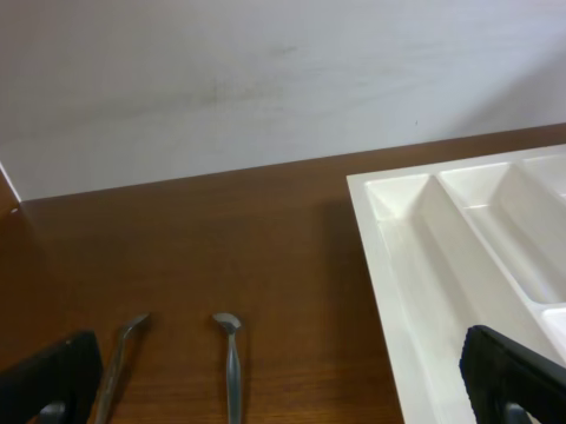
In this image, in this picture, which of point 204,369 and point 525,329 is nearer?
point 525,329

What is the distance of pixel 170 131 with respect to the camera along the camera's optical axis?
0.60m

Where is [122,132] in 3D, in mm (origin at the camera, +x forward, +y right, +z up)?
(608, -256, 127)

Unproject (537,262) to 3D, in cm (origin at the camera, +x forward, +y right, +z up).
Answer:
(33.0, 22.2, -4.4)

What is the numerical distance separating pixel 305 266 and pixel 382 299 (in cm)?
12.9

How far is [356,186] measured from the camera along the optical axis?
41.0 cm

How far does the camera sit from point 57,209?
622 millimetres

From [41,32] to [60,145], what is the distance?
6.67 inches

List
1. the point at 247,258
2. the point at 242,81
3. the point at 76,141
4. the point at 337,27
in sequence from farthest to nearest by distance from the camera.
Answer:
the point at 76,141
the point at 242,81
the point at 337,27
the point at 247,258

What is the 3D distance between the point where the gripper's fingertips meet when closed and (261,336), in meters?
0.23

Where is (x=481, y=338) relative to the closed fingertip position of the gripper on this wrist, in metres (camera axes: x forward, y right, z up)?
(-0.008, 0.046, 0.005)

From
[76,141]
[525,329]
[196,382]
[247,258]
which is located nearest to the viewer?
[525,329]

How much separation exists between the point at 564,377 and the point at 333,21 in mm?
538

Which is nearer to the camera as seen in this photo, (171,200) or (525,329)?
(525,329)

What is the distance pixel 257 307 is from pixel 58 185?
1.638ft

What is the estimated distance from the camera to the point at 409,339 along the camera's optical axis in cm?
23.1

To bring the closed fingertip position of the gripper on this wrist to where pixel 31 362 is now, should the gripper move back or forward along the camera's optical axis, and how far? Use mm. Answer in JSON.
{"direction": "back", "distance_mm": 22}

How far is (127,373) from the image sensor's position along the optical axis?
30.5 centimetres

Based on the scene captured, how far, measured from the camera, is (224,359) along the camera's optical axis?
30.1cm

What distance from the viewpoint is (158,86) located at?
22.51 inches

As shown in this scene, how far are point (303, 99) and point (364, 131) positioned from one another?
106 mm

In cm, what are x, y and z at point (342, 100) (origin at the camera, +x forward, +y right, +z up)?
(56.7, 8.8, 16.5)

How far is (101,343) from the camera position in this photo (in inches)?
13.35

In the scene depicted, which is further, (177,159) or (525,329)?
(177,159)

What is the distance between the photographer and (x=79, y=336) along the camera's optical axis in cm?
8.8

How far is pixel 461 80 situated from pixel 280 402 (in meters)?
0.50

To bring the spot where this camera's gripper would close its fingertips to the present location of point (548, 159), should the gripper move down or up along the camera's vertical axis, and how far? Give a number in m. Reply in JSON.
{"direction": "up", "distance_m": 0.088}
